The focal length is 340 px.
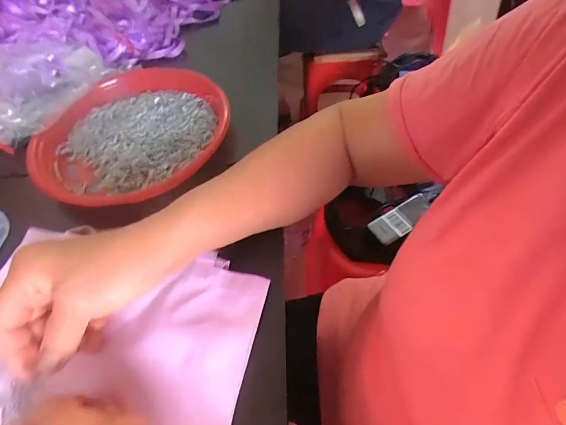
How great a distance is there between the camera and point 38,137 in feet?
1.36

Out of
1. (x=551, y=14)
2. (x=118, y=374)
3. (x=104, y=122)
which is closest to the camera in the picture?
(x=551, y=14)

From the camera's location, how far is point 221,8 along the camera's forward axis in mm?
601

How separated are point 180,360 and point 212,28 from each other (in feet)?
1.97

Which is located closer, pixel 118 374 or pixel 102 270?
pixel 102 270

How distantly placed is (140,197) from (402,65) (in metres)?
0.82

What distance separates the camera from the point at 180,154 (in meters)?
0.41

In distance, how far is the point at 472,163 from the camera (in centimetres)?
22.5

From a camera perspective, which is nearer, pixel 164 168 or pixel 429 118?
pixel 429 118

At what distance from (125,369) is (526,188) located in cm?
30.0

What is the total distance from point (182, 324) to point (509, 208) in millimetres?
248

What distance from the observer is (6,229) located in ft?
1.19

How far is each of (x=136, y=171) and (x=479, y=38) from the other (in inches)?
13.79

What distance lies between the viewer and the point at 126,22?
519 mm

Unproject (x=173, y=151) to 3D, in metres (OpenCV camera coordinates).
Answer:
(-0.133, -0.074, 0.408)

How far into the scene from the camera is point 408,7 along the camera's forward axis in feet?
5.35

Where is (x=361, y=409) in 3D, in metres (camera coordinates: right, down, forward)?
(0.068, 0.171, 0.294)

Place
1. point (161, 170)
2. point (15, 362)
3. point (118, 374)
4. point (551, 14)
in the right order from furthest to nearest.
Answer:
point (161, 170), point (118, 374), point (15, 362), point (551, 14)

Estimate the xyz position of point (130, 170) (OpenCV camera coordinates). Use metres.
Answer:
(-0.176, -0.048, 0.389)

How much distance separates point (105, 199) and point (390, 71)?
81.2 cm

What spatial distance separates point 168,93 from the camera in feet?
1.53

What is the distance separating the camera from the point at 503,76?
210mm

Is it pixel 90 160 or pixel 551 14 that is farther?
pixel 90 160
